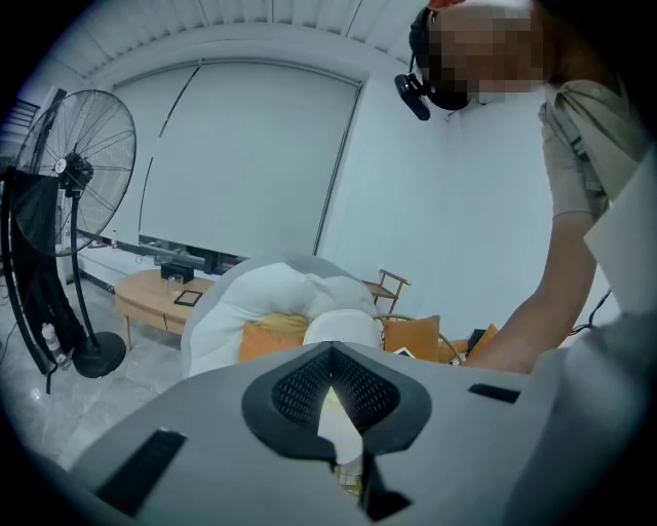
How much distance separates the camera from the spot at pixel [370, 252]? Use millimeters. 1198 mm
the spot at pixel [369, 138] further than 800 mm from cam Yep
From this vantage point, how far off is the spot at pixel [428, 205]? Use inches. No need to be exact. 48 in
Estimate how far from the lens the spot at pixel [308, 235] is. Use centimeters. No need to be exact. 126 cm
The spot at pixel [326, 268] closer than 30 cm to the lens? Nope
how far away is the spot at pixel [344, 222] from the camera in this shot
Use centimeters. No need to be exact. 111 cm
